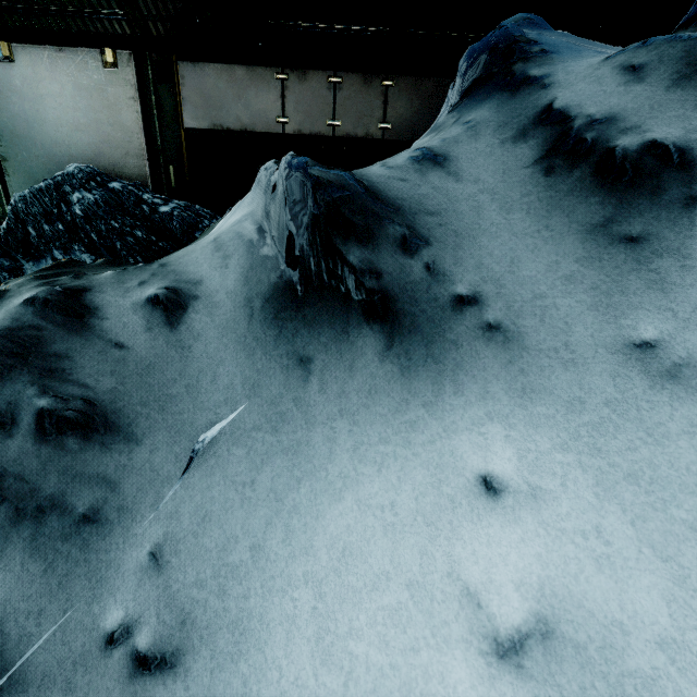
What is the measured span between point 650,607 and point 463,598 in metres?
0.34

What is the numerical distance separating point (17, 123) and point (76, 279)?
3.38 m

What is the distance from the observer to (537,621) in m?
0.70

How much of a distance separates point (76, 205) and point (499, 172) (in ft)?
10.6

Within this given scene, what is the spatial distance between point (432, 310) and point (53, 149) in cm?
468

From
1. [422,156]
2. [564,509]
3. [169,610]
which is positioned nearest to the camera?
[564,509]

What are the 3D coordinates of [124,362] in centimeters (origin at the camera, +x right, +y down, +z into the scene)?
(-94, 6, 147)

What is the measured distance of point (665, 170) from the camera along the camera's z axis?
1.08 metres

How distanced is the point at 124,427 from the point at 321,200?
3.76ft

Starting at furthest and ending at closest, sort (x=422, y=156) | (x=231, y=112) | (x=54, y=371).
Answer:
(x=231, y=112), (x=422, y=156), (x=54, y=371)

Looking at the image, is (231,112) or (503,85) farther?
(231,112)

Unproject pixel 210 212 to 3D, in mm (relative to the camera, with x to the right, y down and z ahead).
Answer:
(-1278, -1258, 3232)

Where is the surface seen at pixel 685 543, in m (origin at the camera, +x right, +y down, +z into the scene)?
(0.67, 0.39, 0.69)

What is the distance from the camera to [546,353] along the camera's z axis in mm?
1013

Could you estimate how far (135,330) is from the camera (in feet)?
5.15

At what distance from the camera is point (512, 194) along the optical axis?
4.50 ft

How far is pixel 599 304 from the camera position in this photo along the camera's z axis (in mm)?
1015

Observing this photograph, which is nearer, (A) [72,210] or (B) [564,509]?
(B) [564,509]

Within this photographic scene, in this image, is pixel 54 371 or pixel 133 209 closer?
pixel 54 371

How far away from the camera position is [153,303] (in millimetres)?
1636

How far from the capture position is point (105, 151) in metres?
3.72

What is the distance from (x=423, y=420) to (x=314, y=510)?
1.38 feet

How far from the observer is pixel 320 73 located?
3486 millimetres
